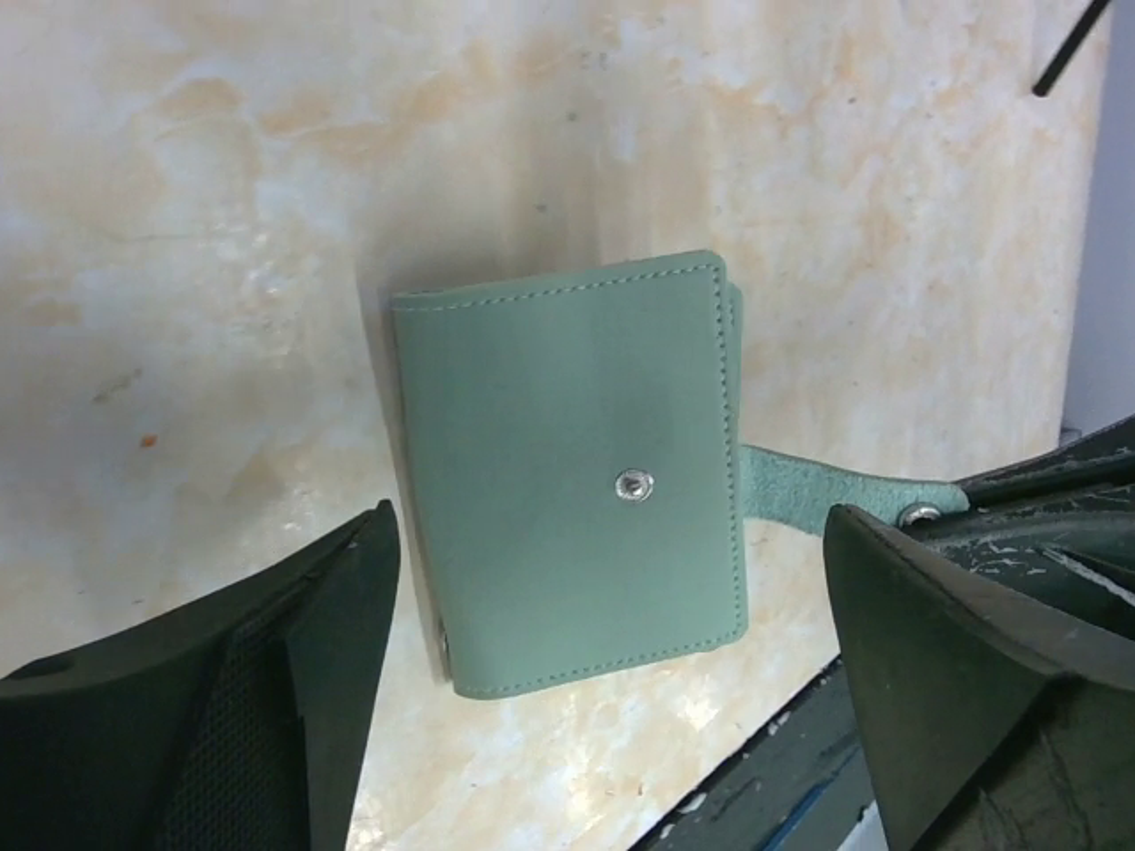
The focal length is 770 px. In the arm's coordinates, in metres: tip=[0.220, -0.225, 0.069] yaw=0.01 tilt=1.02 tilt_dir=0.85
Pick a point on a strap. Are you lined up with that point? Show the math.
Strap: at (795, 486)
Spot straight below the gripper: (493, 491)
Gap right in the image ≈ 0.058 m
Gap up in the image ≈ -0.003 m
Image right, in the arm's axes = (cos(yaw), sin(yaw)) = (cos(0.01), sin(0.01)) = (1.000, 0.010)
Image up, in the arm's axes = (-sin(yaw), cos(yaw)) = (-0.010, 1.000)
Move = gap right × image right + gap up × image up = 0.058 × (1.000, 0.010) + (-0.003) × (-0.010, 1.000) = (0.058, -0.002) m
New position = tip + move = (0.220, -0.225) + (0.058, -0.002) = (0.278, -0.227) m
Length of the move = √(0.058² + (-0.002)²) = 0.058 m
Lined up (within 0.02 m)? 0.058 ≥ 0.02, so no
